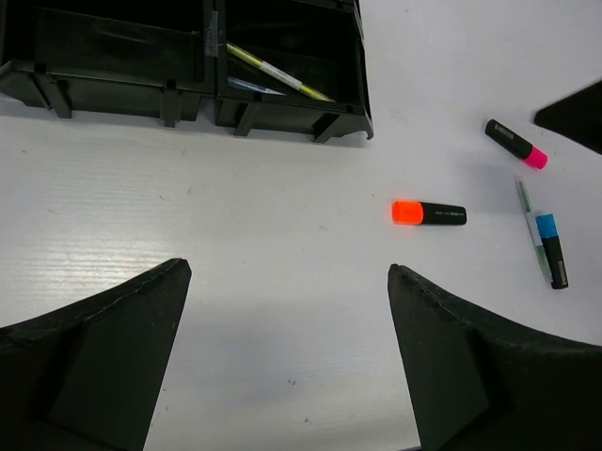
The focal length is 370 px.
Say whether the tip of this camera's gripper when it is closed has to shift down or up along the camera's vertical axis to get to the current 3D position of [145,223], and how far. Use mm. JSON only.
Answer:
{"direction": "up", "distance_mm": 22}

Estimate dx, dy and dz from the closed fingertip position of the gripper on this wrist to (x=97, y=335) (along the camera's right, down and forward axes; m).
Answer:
(-0.042, 0.008, -0.064)

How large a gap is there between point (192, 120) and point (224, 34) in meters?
0.091

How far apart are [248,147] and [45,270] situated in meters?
0.215

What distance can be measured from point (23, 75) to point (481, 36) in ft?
1.907

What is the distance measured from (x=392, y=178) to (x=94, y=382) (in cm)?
40.7

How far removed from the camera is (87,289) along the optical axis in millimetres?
314

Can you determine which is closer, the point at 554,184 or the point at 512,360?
the point at 512,360

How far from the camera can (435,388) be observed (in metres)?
0.097

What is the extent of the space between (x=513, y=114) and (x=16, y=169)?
61.7 cm

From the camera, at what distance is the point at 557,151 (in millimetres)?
567

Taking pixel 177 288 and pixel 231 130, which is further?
pixel 231 130

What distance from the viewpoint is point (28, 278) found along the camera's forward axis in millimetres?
300

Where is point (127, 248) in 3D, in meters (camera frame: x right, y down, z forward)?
(-0.156, 0.018, 0.330)

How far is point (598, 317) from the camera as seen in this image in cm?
53.6

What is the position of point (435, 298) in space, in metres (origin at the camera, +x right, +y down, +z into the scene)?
(0.037, 0.019, 0.102)

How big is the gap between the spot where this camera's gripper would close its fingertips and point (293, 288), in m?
0.234

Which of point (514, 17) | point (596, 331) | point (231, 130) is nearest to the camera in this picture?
point (231, 130)

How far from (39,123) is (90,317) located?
318 mm

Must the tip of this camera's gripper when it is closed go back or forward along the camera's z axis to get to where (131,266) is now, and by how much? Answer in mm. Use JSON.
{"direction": "forward", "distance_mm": 180}

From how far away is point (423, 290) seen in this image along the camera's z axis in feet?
0.357

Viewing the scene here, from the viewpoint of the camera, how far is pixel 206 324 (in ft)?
1.126

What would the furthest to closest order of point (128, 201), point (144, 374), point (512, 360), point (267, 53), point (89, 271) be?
1. point (267, 53)
2. point (128, 201)
3. point (89, 271)
4. point (144, 374)
5. point (512, 360)

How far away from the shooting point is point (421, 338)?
10.7 centimetres

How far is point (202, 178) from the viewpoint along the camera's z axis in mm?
366

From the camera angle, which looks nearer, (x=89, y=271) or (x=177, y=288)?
(x=177, y=288)

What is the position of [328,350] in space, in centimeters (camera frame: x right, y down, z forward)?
(2.9, 12.6, 38.1)
